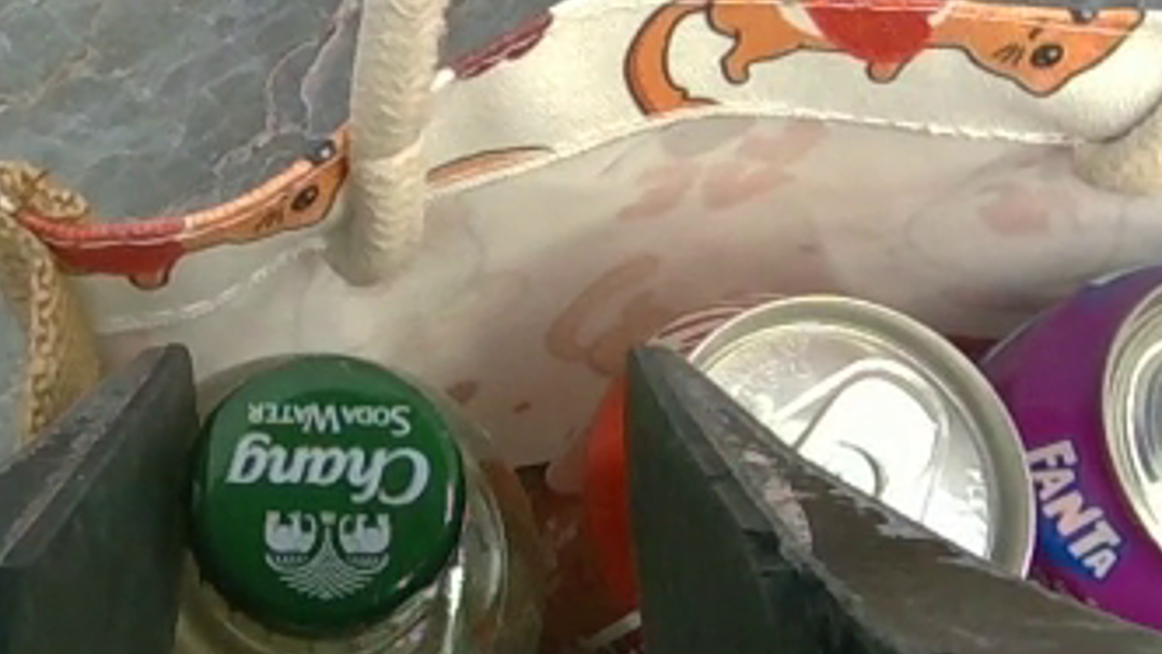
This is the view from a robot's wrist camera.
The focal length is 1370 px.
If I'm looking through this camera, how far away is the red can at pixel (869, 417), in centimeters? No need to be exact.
19 centimeters or so.
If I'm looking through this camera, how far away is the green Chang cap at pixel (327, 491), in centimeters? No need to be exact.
13 centimeters or so.
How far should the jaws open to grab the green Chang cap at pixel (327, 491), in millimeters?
I'd estimate 26 millimeters.
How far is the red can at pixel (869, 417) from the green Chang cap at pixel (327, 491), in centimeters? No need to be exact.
Roughly 9 centimeters.
